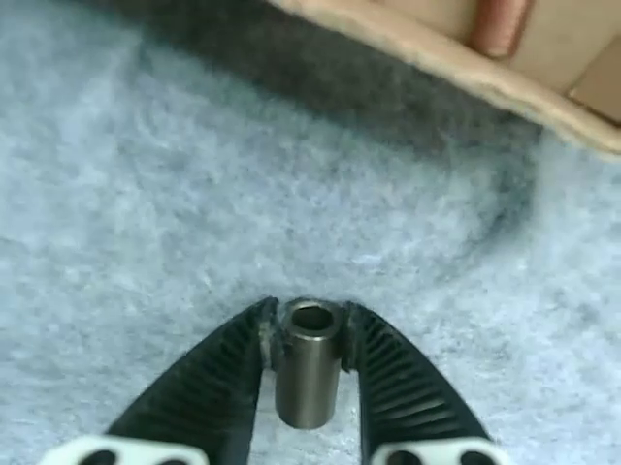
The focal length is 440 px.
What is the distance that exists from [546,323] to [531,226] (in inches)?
1.17

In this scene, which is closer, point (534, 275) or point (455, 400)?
point (455, 400)

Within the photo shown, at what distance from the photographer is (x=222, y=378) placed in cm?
9.2

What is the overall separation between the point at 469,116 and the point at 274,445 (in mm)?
123

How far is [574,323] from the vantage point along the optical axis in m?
0.115

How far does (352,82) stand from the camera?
0.091 metres

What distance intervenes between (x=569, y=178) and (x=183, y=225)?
91 millimetres

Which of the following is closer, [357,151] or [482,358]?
[357,151]

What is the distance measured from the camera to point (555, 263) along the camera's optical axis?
108mm

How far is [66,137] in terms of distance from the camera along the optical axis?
0.100 m

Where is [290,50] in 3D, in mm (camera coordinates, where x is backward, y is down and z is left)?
(-89, -37, 6)

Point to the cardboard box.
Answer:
(456, 58)

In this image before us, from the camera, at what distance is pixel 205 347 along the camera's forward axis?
99 millimetres

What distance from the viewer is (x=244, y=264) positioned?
11.4 cm

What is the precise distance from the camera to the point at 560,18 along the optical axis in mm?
84

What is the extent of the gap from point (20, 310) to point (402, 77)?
121 mm

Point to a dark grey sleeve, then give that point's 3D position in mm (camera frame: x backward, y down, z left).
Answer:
(308, 363), at (-111, 33, 4)

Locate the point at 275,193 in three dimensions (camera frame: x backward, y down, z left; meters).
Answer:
(-0.103, -0.009, 0.011)

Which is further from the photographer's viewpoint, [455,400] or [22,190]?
[22,190]
